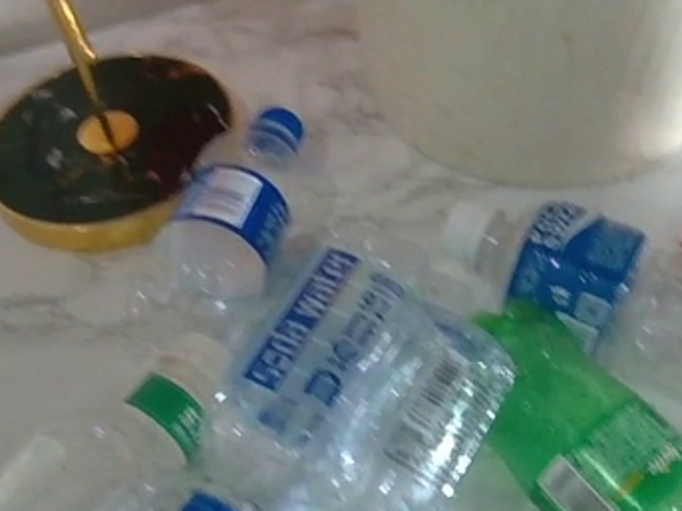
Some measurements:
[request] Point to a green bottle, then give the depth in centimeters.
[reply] (597, 472), 28.3 cm
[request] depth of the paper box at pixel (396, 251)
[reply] not in the image
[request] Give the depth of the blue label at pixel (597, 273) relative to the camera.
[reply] 33.5 cm
